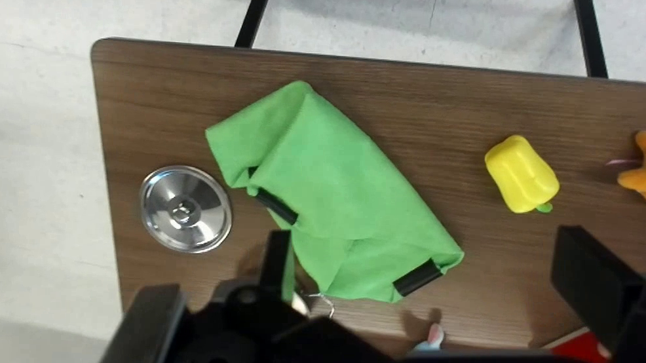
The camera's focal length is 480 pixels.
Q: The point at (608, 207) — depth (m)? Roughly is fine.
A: 0.42 meters
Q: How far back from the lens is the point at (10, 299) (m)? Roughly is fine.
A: 1.52 meters
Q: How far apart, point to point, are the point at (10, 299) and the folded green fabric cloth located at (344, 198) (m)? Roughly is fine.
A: 1.50 meters
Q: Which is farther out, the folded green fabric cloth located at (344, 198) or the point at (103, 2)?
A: the point at (103, 2)
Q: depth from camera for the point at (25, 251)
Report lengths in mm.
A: 1433 millimeters
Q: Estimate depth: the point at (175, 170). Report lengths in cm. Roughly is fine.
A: 47 centimeters
